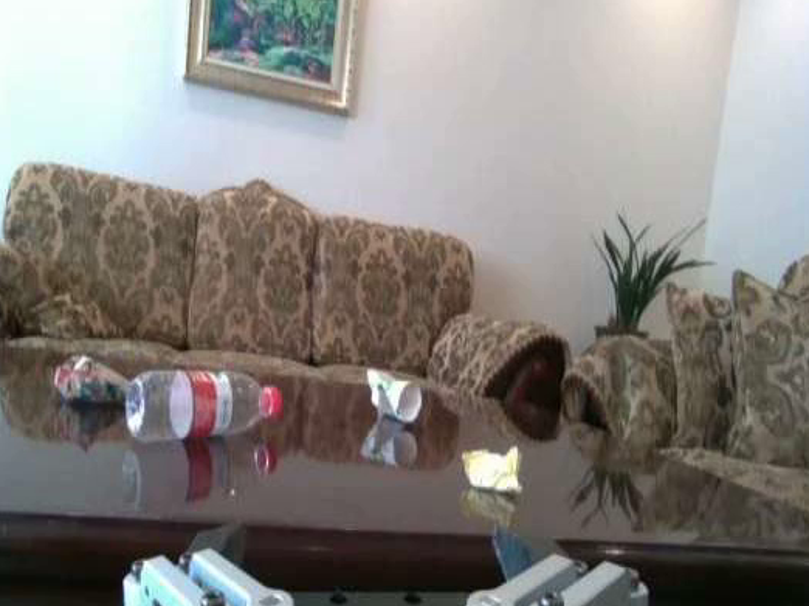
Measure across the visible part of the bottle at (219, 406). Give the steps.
Physical size ≈ 20.5 cm
Endpoints: (126, 406), (281, 406)
Size in the image = 281 - 126 = 155 px
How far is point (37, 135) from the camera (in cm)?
233.8
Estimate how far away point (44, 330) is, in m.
1.68
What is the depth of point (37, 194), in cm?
208.4
